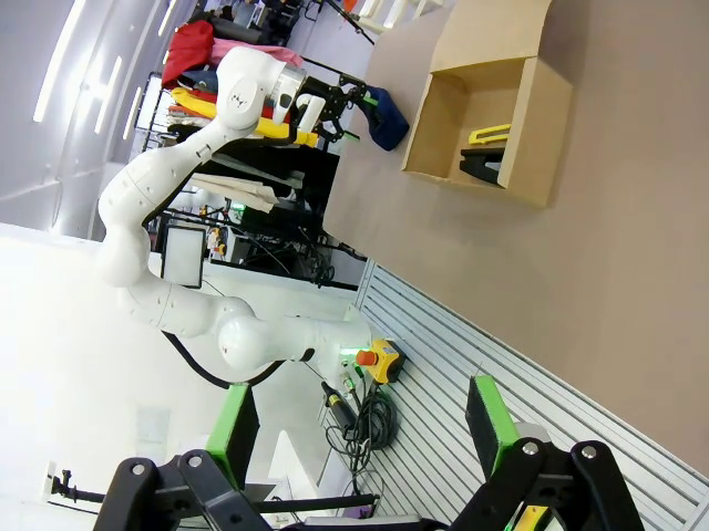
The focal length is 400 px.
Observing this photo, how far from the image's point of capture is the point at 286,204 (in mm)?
2997

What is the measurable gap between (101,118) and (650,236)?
18.565 ft

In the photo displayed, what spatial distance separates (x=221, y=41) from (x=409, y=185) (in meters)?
1.626

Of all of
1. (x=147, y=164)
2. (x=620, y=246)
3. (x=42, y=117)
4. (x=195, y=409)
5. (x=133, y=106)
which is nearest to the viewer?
(x=620, y=246)

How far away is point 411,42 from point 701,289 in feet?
2.723

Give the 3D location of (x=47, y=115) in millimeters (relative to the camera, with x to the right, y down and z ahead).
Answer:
(-2593, -1340, 2475)

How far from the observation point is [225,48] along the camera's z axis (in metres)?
1.760

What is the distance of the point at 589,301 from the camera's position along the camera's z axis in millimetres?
408

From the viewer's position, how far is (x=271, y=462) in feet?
4.321

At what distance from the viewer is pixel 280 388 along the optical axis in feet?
4.582

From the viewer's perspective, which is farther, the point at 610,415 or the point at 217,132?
the point at 217,132

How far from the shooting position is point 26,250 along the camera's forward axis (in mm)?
1375

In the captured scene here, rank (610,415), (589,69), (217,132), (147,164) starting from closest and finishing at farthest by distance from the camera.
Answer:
(589,69)
(610,415)
(147,164)
(217,132)

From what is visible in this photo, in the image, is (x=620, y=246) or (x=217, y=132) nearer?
(x=620, y=246)

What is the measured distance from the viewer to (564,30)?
1.513 feet

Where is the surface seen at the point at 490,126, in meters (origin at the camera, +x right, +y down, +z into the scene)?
(0.218, -0.238, 0.593)

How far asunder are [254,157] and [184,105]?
0.450 meters

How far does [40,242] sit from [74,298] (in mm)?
328

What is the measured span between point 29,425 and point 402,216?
1.738m

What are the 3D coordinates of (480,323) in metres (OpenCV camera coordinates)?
(0.180, 0.071, 0.557)

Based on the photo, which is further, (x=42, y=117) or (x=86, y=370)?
(x=42, y=117)

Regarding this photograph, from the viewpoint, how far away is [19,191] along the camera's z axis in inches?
92.47

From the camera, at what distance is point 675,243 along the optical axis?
0.319 metres
